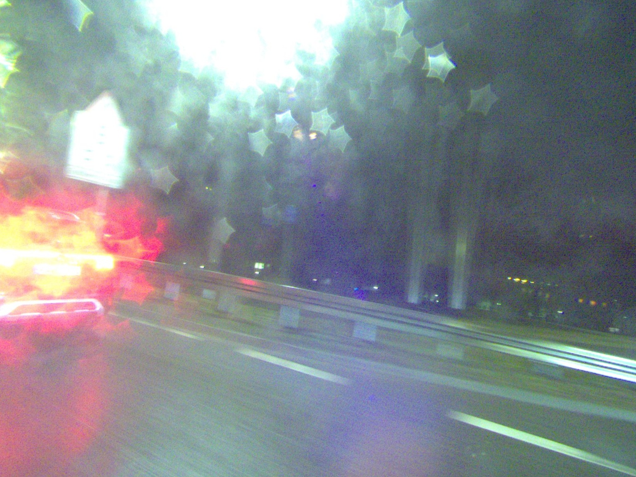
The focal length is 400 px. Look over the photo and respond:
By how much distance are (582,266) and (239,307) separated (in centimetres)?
5846

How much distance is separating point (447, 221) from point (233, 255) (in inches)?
1677

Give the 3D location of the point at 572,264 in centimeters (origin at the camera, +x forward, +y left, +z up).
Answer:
(5429, -3492, -350)

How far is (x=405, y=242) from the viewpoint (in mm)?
18761

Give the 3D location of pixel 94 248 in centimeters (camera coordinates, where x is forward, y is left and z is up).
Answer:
(469, 255, -12)

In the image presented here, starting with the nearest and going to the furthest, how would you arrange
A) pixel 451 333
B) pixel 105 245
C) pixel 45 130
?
pixel 105 245
pixel 451 333
pixel 45 130

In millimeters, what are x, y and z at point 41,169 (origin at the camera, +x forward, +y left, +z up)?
(9783, 6544, 1568)

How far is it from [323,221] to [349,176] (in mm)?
25901

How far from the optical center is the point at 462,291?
17580mm

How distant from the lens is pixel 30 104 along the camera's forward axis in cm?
952

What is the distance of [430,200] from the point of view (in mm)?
18044

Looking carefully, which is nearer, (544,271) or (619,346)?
(619,346)

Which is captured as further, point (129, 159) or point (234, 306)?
point (129, 159)

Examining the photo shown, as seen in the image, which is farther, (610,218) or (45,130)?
(610,218)

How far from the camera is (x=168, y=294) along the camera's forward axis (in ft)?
29.6

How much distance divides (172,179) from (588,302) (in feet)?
184

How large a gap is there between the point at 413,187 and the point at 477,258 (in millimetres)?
37636

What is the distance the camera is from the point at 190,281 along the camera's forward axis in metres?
7.23

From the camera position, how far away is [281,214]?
13274mm

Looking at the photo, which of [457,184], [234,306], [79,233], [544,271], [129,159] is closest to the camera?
[79,233]

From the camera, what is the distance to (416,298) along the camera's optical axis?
57.4 feet

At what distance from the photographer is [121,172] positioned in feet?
35.6

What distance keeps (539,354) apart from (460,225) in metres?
13.1
